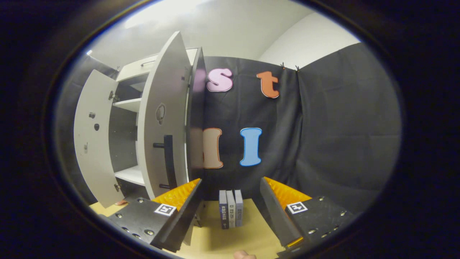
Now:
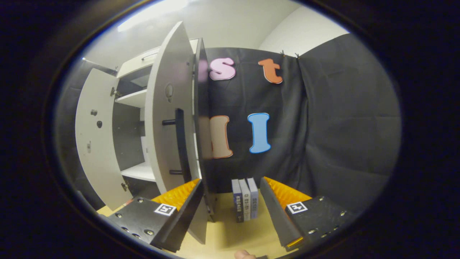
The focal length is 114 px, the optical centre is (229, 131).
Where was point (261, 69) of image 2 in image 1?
[259, 82]
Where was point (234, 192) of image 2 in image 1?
[220, 202]
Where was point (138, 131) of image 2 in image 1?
[133, 135]
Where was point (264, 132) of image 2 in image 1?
[256, 146]
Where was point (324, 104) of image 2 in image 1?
[318, 121]
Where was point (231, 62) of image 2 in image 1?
[229, 73]
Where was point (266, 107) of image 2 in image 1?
[259, 121]
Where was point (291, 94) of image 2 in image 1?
[286, 109]
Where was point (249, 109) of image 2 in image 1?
[243, 123]
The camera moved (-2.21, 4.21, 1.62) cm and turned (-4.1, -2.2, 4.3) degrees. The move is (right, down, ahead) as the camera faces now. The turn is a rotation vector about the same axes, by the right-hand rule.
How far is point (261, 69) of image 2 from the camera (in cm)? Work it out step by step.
Match in image 1: (259, 82)
Lens distortion: too large to triangulate
Depth ≈ 77.4 cm
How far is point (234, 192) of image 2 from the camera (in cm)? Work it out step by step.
Match in image 1: (220, 202)
Lens distortion: too large to triangulate
Depth ≈ 44.0 cm
